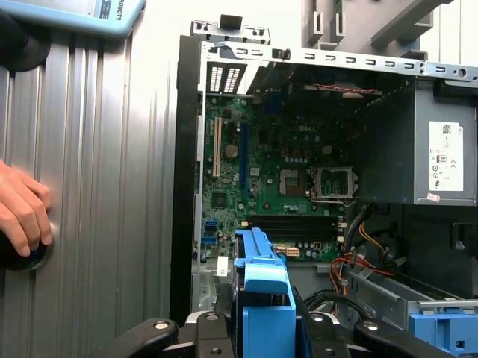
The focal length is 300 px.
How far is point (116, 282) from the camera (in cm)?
43.1
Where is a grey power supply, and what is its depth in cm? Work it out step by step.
Location: (441, 149)
Endpoints: (414, 80), (414, 203)
Size in the image = 203 − 80 = 123 px
Physical size ≈ 13.6 cm
Depth = focal length × physical size ÷ size in the image = 300 × 13.6 ÷ 123 = 33.2 cm
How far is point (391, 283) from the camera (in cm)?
40.4
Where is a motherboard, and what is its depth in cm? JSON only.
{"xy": [290, 171], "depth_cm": 44.6}
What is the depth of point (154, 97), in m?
0.443
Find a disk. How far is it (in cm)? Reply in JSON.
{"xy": [261, 298], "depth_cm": 12.1}
